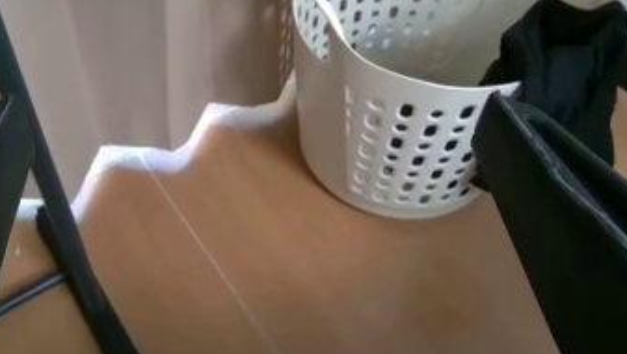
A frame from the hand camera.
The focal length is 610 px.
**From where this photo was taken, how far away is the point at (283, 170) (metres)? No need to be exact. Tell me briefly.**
The camera is 1.02 m from the point at (283, 170).

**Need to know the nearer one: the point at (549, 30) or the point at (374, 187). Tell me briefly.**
the point at (549, 30)

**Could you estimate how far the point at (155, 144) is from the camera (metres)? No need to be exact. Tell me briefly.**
Roughly 0.97 m.

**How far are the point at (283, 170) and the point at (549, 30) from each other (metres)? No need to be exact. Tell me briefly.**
approx 0.44 m

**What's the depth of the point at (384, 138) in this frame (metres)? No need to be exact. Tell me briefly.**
The camera is 0.80 m from the point at (384, 138).

